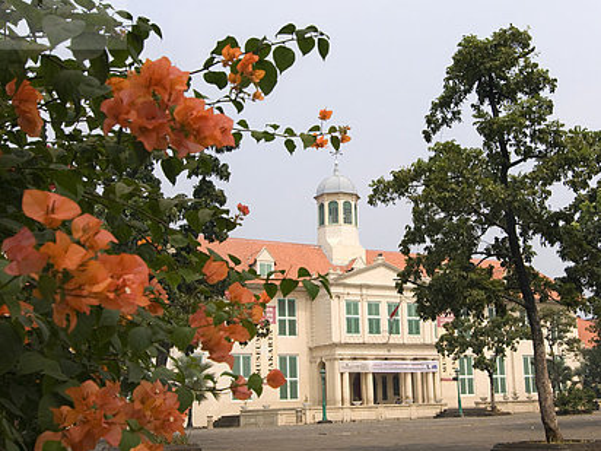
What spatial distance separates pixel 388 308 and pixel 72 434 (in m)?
55.1

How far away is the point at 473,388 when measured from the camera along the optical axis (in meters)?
58.9

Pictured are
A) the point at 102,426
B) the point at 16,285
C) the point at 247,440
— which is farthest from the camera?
the point at 247,440

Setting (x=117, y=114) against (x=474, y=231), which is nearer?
(x=117, y=114)

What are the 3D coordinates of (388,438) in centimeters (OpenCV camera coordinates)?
(284, 686, 2515)

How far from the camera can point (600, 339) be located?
5720 centimetres

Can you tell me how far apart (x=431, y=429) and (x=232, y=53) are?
2976 cm

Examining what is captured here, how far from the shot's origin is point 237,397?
2.64 meters

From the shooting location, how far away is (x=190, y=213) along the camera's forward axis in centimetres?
249

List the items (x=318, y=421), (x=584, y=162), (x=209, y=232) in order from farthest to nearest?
(x=318, y=421), (x=209, y=232), (x=584, y=162)

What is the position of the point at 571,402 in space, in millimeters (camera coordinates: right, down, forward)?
(15230, 9941, 43454)

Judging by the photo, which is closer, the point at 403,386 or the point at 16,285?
the point at 16,285

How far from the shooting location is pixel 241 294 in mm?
2575

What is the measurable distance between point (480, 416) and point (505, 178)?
34.5 meters

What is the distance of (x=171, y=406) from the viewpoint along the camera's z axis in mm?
2174

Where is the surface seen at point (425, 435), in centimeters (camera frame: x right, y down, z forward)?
(414, 698, 2589)

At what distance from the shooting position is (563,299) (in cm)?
1622

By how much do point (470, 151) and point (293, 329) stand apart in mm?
39825

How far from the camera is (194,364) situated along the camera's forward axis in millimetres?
3149

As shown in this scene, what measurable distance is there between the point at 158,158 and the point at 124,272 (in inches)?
45.4

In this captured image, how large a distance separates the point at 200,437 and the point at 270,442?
8.34m

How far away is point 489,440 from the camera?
856 inches

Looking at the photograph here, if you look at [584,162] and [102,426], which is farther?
[584,162]
